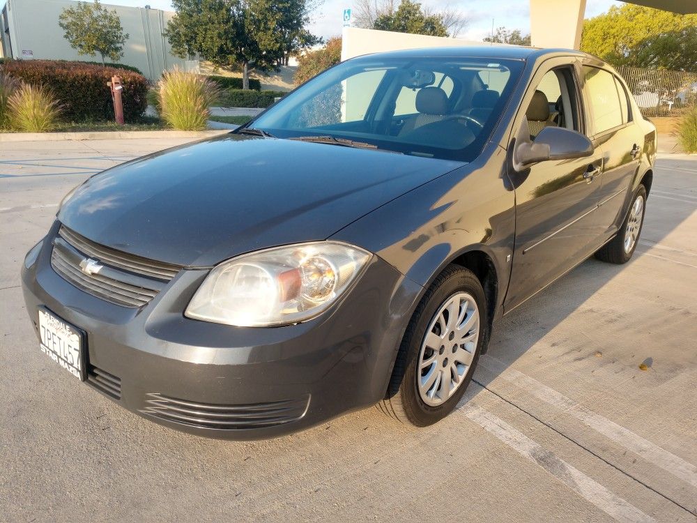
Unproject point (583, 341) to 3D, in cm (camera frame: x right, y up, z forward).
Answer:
(138, -47, 341)

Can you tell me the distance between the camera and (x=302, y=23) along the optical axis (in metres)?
33.6

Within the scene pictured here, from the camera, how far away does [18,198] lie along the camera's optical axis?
611 cm

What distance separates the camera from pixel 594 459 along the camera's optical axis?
2.35 meters

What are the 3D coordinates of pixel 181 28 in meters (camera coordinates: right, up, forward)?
(-9.57, 13.33, 33.19)

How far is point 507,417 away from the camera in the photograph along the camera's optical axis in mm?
2605

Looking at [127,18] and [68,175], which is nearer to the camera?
[68,175]

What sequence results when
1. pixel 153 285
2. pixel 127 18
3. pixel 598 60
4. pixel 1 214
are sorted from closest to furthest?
pixel 153 285 → pixel 598 60 → pixel 1 214 → pixel 127 18

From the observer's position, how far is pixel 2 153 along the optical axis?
365 inches

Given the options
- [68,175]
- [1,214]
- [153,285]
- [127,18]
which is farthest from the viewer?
[127,18]

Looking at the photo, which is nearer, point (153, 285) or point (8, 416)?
point (153, 285)

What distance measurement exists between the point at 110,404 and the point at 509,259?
1912mm

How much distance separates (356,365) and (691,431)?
165cm

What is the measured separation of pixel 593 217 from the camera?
3652mm

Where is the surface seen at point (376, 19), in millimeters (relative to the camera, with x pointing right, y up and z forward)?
(1971, 17286, 41438)

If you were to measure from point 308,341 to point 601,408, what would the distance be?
1.64 m

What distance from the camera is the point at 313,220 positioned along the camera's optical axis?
2000 millimetres

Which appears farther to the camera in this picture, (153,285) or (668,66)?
(668,66)

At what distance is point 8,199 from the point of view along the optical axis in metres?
6.02

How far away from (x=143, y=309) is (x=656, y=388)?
2.50m

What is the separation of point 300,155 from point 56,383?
1.55 metres

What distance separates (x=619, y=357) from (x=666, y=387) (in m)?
0.33

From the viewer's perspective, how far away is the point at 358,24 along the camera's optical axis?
4162 centimetres
